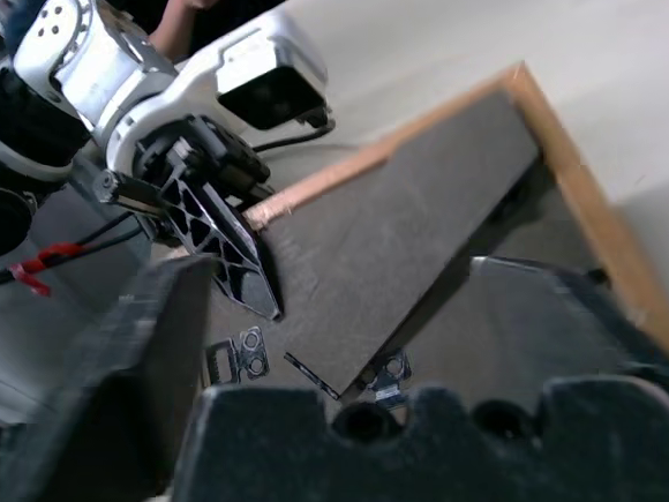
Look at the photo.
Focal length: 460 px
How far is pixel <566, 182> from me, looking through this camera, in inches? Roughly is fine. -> Close to 6 in.
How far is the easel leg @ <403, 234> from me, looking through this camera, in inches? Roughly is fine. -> Close to 7 in.
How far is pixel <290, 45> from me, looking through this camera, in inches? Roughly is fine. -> Close to 8 in.
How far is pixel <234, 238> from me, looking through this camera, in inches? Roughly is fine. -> Close to 8 in.
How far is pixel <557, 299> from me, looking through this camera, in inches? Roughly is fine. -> Close to 3 in.
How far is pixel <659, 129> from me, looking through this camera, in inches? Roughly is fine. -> Close to 9 in.
